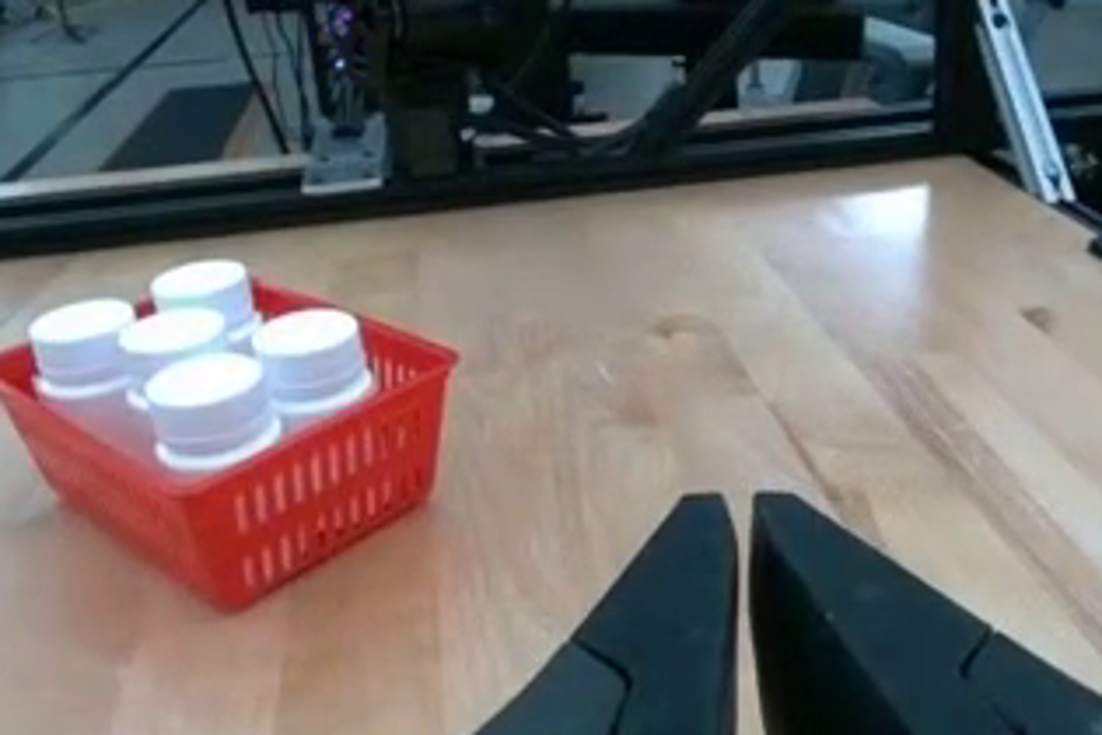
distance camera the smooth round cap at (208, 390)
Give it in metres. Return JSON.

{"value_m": 0.357}

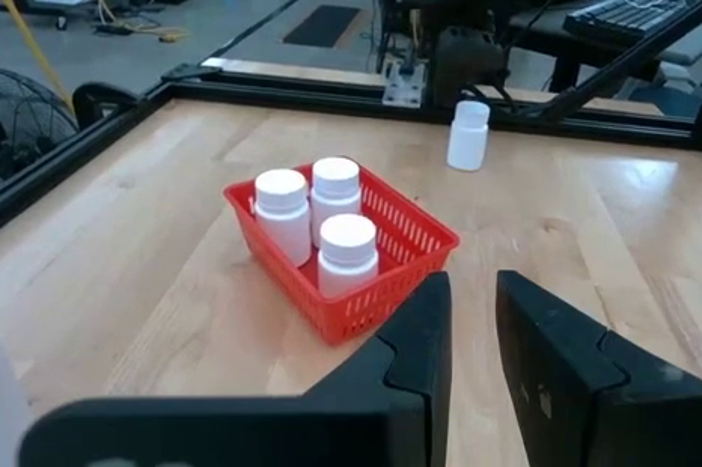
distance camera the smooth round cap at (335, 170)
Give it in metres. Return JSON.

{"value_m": 0.377}

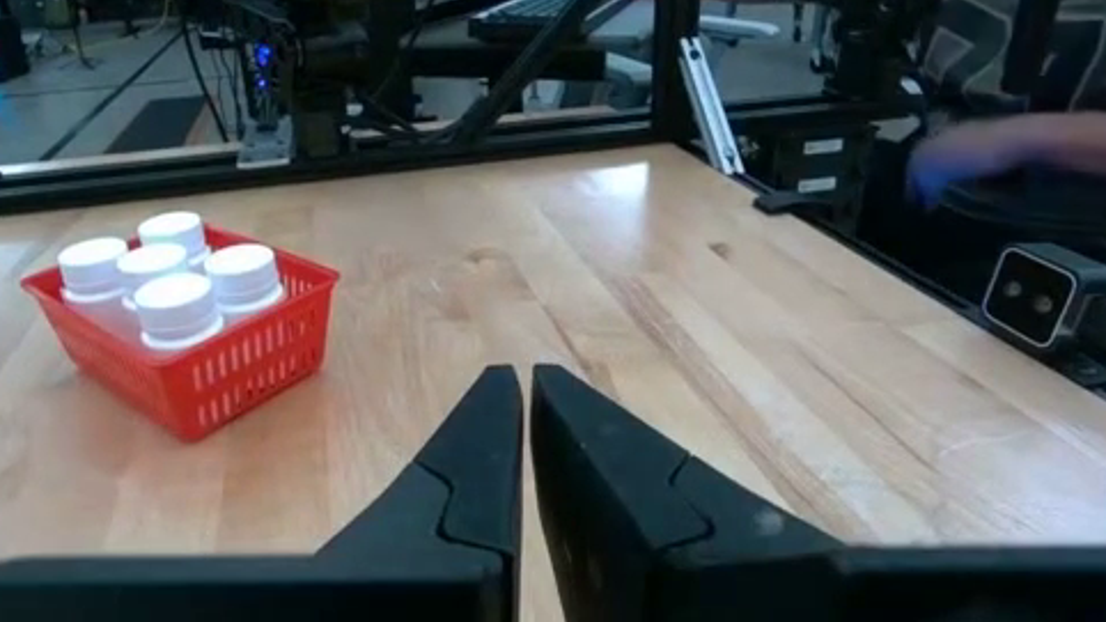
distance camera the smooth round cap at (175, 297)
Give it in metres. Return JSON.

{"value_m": 0.357}

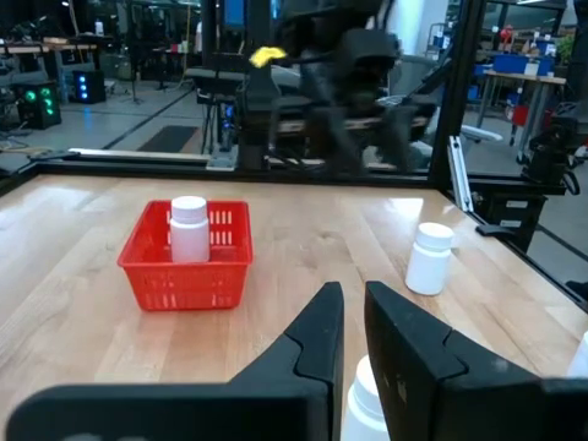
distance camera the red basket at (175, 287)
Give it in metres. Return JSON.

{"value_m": 0.353}

